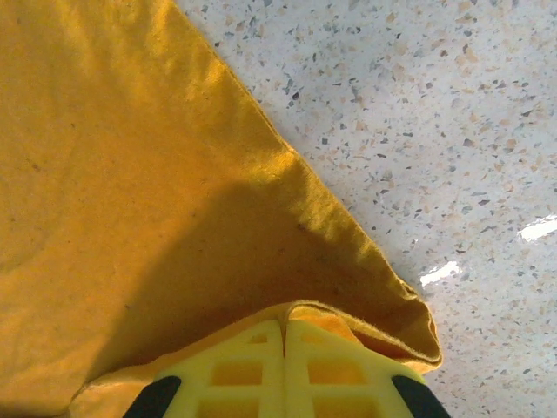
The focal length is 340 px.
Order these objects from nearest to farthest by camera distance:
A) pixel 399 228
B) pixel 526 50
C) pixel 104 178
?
1. pixel 526 50
2. pixel 399 228
3. pixel 104 178

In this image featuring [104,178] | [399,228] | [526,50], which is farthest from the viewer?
[104,178]

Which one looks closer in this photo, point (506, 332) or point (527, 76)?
point (527, 76)

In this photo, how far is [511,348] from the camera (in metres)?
0.151

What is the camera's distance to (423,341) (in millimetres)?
143

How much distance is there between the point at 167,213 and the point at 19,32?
0.095 metres

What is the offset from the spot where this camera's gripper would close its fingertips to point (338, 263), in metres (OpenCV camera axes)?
(0.024, -0.012, 0.056)

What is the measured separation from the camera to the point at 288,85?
127 millimetres

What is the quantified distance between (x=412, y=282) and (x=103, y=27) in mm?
164

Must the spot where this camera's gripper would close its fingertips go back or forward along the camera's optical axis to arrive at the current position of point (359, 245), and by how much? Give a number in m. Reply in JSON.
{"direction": "forward", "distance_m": 0.051}

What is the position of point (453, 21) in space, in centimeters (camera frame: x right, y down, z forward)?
(5.6, -6.2, 10.9)

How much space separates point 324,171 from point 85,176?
114 mm

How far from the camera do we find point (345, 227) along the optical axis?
14.3 centimetres

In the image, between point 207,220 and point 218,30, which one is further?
point 207,220

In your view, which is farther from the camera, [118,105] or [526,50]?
[118,105]

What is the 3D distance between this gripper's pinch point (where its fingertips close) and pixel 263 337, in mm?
14

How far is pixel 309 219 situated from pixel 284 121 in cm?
4.2

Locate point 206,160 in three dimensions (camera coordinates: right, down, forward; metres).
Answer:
(-0.031, -0.022, 0.146)

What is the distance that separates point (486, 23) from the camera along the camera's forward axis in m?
0.108

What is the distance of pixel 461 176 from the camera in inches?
5.01

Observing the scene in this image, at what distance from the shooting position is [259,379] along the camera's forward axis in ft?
0.231

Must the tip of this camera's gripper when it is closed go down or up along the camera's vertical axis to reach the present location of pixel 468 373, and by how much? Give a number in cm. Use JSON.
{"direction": "down", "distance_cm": 4.2}

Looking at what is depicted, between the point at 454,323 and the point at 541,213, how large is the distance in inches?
2.33

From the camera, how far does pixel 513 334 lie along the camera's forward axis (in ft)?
0.487

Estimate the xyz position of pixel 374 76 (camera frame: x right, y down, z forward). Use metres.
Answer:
(0.034, -0.048, 0.120)

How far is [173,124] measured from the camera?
141 millimetres

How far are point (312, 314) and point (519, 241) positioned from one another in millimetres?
91
